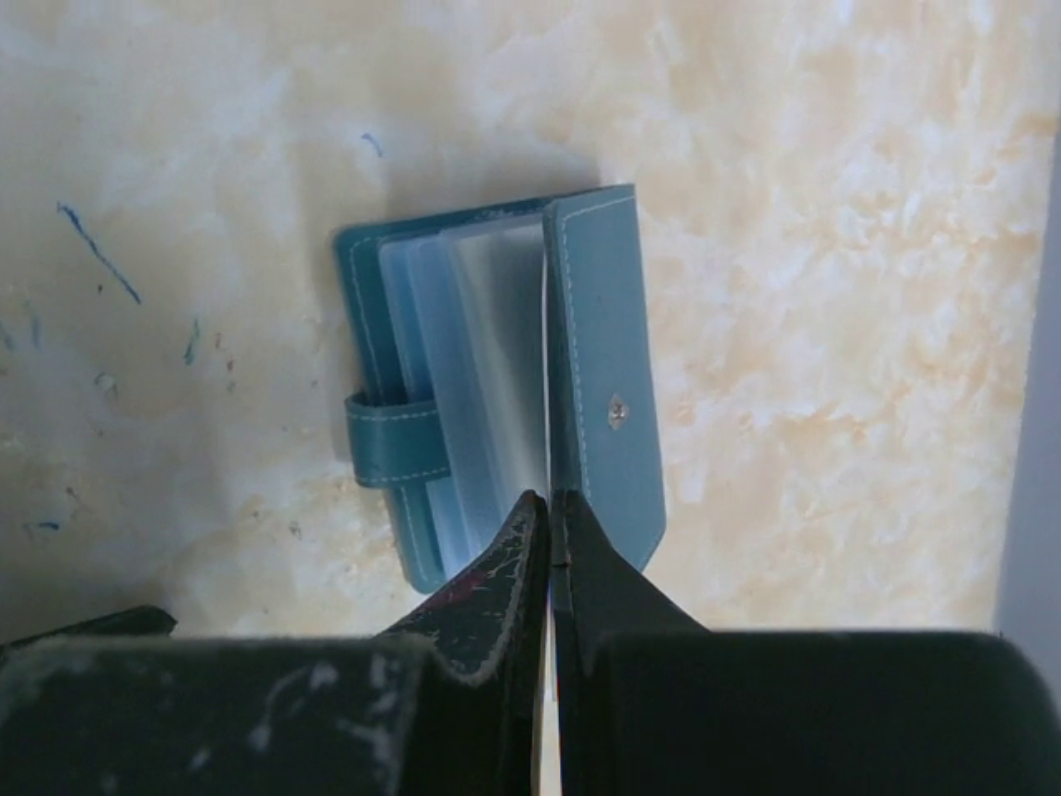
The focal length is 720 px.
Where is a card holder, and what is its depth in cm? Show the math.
Location: (503, 407)
Edge pixels: (347, 408), (649, 374)
Apparent span = √((649 - 347)² + (408 - 374)²) = 304 px
Real span ≈ 8.2 cm
Distance = focal length · real span / apparent span = 720 · 8.2 / 304 = 19.4 cm
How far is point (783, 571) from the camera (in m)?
0.290
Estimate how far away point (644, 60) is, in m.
0.211
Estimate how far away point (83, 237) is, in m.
0.153
